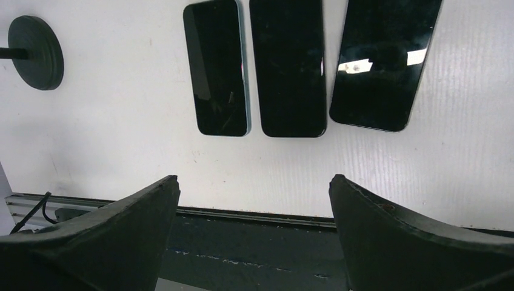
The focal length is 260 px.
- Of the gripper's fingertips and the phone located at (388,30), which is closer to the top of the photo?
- The phone located at (388,30) is closer to the top edge than the gripper's fingertips.
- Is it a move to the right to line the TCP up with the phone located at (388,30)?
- Yes
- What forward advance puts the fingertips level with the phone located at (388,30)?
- It's 5.3 in.
